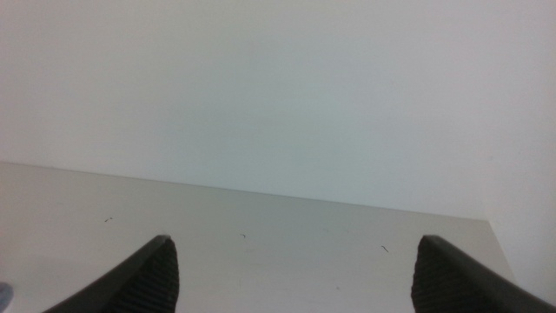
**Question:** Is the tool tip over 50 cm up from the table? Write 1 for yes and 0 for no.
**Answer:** 0

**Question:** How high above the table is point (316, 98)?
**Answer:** 18.3 cm

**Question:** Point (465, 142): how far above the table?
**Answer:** 12.7 cm

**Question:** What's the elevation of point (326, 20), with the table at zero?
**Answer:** 29.9 cm

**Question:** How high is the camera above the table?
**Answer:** 35.1 cm

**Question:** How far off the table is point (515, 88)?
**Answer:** 21.4 cm

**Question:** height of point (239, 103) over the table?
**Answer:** 16.9 cm

